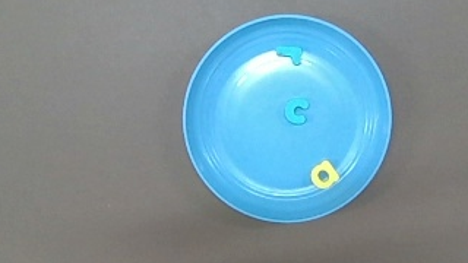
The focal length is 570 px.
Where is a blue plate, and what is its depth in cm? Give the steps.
Position in the image: (287, 114)
Opposite edges: (183, 118), (391, 118)
Apparent size = 391 − 183 = 208 px
Real size ≈ 19.8 cm
Distance = focal length × real size / apparent size = 570 × 19.8 / 208 = 54.3 cm
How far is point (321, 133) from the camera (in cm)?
55.7
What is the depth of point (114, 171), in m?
0.574
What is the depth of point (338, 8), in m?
0.542
